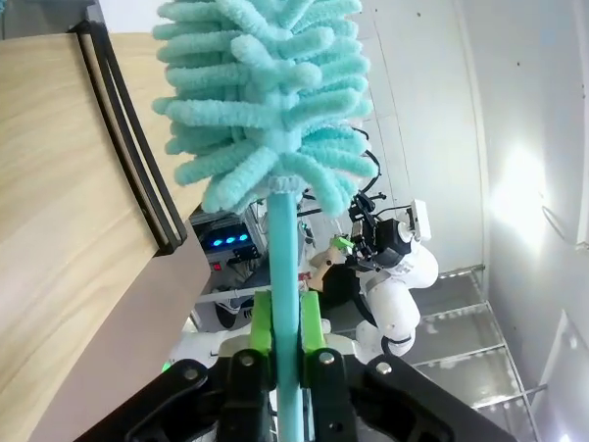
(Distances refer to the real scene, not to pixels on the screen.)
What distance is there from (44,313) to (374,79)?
3.402 meters

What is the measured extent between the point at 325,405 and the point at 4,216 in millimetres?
181

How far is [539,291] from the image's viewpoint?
7.869 feet

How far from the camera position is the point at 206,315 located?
2683 mm

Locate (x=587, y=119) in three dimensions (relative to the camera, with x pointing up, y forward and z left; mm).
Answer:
(578, 1461, -1660)

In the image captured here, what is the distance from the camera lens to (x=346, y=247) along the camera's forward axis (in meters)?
0.598

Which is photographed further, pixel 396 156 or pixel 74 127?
pixel 396 156

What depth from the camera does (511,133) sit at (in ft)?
8.357

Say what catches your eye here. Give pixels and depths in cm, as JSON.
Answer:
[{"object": "black frame rail", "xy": [133, 149], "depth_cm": 25.3}]

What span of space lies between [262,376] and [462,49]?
361.0 cm

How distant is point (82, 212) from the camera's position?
208 mm

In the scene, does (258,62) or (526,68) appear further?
(526,68)

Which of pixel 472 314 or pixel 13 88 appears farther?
pixel 472 314

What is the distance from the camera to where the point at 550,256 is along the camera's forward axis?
218.2 centimetres

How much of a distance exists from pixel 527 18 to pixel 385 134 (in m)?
1.823

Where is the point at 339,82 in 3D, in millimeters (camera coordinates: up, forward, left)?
(45, 110, -15)

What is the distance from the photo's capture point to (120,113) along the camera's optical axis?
0.789ft

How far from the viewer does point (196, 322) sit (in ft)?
8.279
